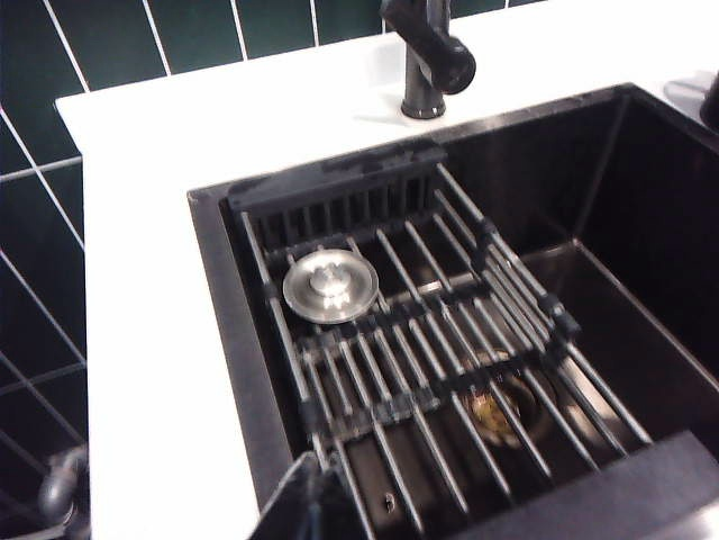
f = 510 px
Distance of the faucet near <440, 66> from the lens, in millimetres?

449 mm

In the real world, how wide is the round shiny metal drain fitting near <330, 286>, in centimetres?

8.5 cm

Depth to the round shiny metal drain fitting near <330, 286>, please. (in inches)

17.8 in

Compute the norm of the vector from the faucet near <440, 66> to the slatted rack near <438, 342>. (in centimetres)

24.0 cm

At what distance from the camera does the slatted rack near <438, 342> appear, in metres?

0.429 m

